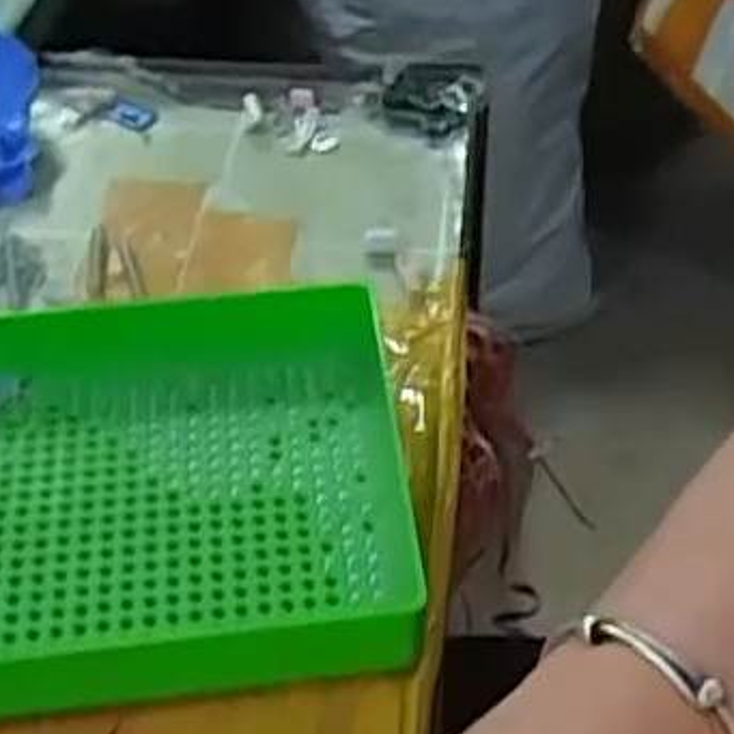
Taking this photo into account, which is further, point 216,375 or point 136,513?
point 216,375

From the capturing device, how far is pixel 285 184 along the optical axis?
557 mm

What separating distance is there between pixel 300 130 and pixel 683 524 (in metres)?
0.316

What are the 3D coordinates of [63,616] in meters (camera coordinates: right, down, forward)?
(-0.092, 0.076, 0.369)

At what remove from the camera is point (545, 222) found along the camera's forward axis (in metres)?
1.367

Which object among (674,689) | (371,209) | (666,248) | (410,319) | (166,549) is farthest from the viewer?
(666,248)

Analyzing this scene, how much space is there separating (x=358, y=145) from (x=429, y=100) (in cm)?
4.2

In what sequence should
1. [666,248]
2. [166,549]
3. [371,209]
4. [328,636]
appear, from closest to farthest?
[328,636] < [166,549] < [371,209] < [666,248]

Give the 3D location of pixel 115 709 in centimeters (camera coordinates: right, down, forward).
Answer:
(-7.4, 10.0, 35.2)

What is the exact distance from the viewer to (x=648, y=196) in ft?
5.148

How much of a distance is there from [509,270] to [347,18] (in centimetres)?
36.0

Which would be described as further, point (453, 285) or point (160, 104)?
point (160, 104)

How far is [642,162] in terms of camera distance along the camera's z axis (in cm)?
154.8

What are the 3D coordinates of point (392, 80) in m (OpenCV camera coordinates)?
(0.012, -0.134, 0.580)

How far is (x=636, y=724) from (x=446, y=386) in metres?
0.183

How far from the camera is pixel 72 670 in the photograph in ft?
1.101

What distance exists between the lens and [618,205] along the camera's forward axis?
155.3cm

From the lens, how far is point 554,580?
1.310 m

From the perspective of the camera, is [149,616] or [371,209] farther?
[371,209]

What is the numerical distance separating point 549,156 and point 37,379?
0.975 metres

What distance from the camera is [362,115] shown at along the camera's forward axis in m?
0.577

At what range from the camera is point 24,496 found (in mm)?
405

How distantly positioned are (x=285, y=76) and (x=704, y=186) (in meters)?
1.126
